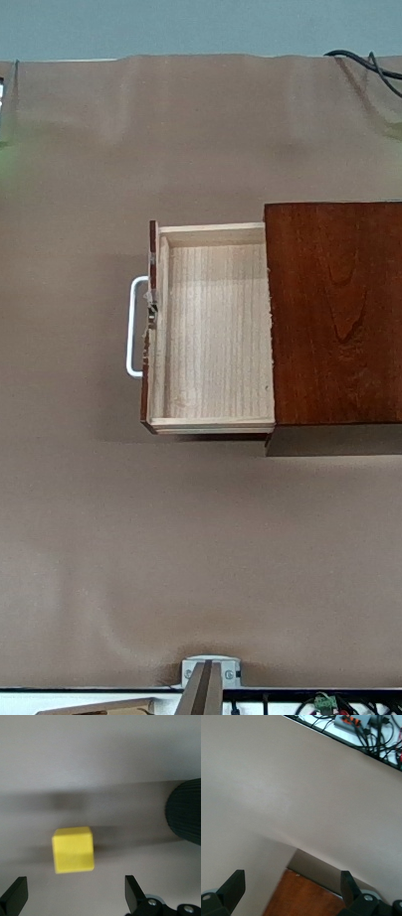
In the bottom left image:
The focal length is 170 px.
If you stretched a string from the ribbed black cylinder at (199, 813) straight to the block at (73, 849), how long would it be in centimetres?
15.8cm.
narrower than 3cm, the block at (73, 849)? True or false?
False.
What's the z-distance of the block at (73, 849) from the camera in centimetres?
21.3cm.
